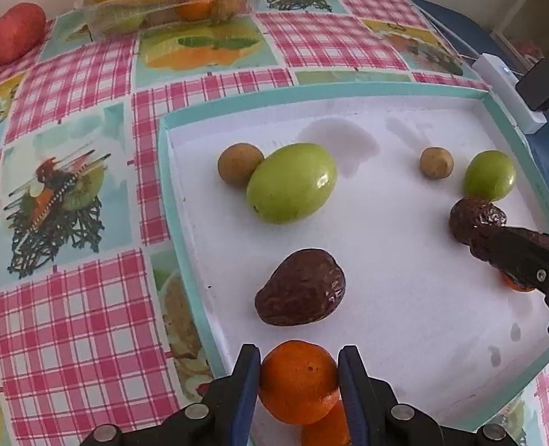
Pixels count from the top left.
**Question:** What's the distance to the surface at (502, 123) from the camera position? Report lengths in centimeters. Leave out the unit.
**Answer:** 22.7

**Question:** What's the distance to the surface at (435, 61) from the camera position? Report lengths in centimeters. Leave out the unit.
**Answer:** 27.6

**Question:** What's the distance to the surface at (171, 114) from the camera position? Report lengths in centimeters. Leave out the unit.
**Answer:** 16.8

